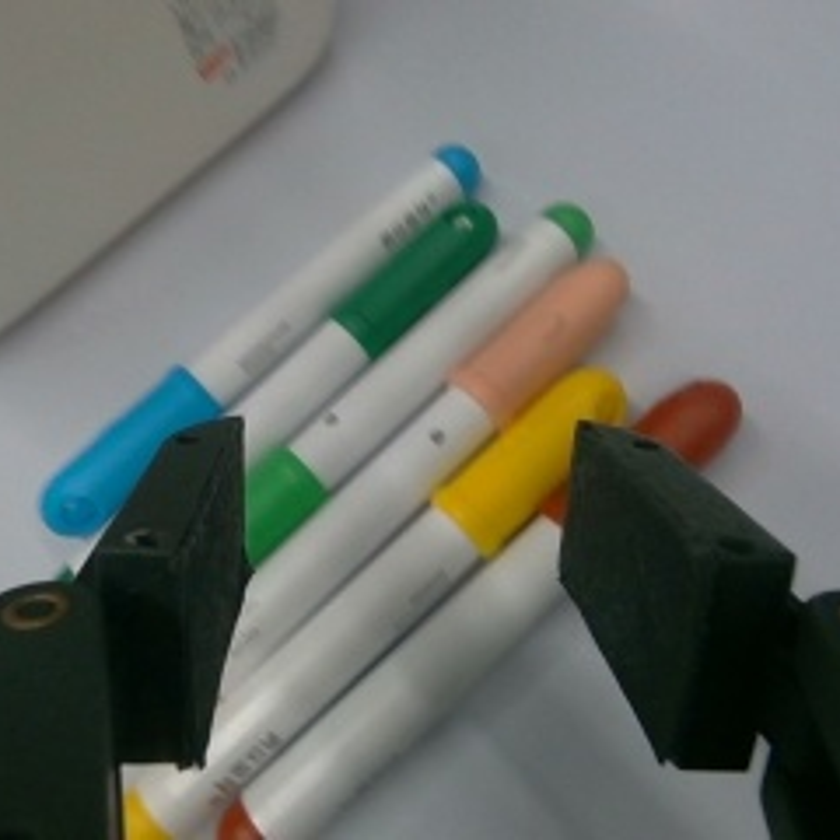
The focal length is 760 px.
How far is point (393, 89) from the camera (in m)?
0.219
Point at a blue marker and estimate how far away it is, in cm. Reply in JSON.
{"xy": [169, 411], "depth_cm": 17.6}
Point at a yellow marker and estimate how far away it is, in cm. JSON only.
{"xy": [467, 509], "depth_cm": 15.6}
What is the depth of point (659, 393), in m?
0.173
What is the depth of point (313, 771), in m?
0.144
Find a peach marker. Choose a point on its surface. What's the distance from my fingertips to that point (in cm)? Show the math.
Where the fingertips would meet: pixel (392, 465), depth ~ 11.2 cm
Peach marker: pixel (519, 344), depth ~ 16.8 cm
Ahead = object depth - fingertip depth = 16.8 - 11.2 = 5.6 cm
Right of the fingertips ~ 3.2 cm
Down from the fingertips ~ -2.3 cm
Distance = sqrt(ahead**2 + right**2 + down**2) = sqrt(5.6**2 + 3.2**2 + (-2.3)**2) = 6.8 cm
